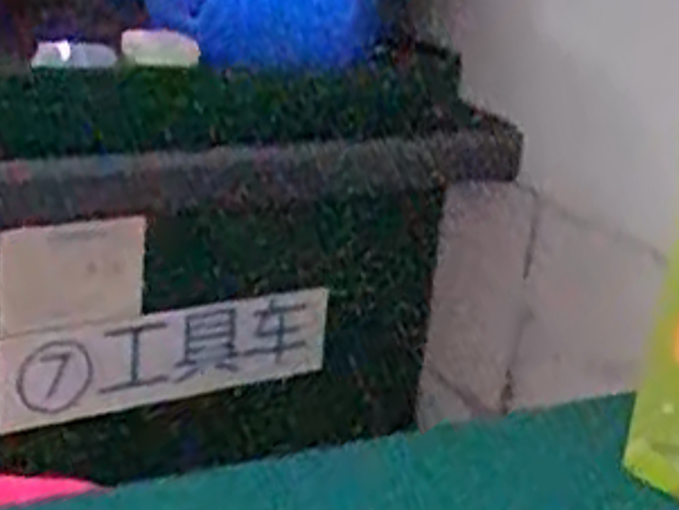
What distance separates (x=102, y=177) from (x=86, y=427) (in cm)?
22.2

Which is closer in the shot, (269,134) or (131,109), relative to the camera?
(131,109)

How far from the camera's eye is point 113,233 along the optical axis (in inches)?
37.34

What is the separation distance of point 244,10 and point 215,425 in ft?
1.230

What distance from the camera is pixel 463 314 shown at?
115.0 cm

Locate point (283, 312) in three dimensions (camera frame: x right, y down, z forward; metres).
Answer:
(-0.043, 0.044, 1.032)

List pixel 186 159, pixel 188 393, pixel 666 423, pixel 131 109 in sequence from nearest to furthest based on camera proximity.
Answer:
pixel 666 423
pixel 131 109
pixel 186 159
pixel 188 393

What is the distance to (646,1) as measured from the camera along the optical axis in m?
1.112

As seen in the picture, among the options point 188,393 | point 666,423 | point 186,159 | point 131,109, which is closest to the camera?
point 666,423

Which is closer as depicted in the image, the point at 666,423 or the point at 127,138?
the point at 666,423

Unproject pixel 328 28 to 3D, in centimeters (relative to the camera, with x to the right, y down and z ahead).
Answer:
(-0.8, -15.9, 94.8)

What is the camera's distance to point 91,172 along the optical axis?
0.873 m

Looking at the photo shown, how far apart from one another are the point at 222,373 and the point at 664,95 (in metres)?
0.476

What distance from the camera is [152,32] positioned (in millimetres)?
825

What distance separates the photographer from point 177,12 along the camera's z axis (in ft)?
2.740

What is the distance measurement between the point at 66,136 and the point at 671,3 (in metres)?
0.554

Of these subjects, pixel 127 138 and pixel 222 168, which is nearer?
pixel 127 138

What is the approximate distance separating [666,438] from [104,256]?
0.439 metres

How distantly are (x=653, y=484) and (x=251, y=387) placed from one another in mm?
432

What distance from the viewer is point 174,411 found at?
105.5cm

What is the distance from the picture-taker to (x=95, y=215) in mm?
917

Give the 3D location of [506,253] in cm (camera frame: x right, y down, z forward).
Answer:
(14.5, -0.1, 116.0)

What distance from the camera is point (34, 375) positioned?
3.131ft
